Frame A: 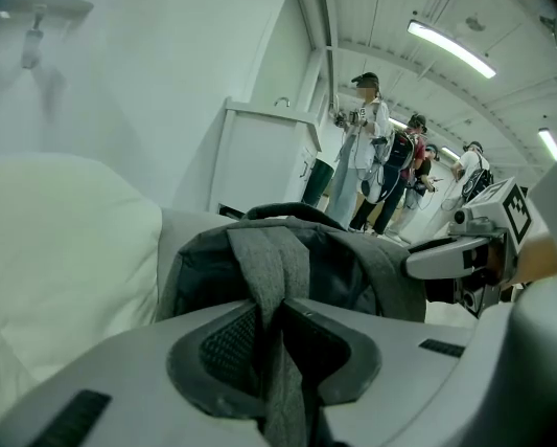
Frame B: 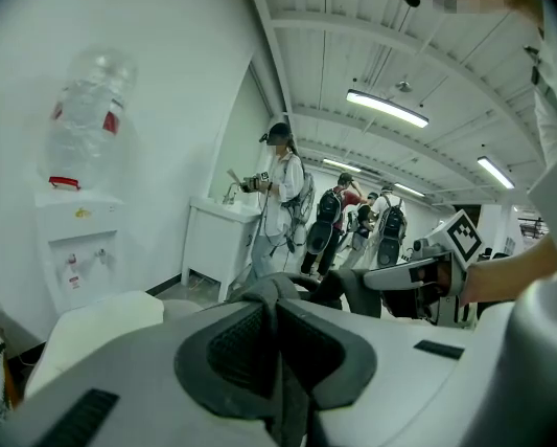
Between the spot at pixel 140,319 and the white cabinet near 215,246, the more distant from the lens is the white cabinet near 215,246.
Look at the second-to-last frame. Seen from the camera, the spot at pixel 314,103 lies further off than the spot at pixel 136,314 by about 111.2 inches.
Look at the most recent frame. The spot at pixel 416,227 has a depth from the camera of 160.5 inches.
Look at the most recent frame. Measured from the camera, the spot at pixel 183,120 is 33.5 inches away.
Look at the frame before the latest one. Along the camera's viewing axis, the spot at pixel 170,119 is 20.2 inches out.
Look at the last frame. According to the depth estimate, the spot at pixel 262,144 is 114.7 inches from the camera.
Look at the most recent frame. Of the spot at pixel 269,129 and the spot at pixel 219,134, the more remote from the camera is the spot at pixel 269,129.
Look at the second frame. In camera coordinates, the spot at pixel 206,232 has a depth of 48.8 inches.
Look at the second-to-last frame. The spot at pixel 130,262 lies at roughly 5.2 inches from the camera.
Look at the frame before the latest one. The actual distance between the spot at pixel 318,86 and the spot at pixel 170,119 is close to 146.3 inches.
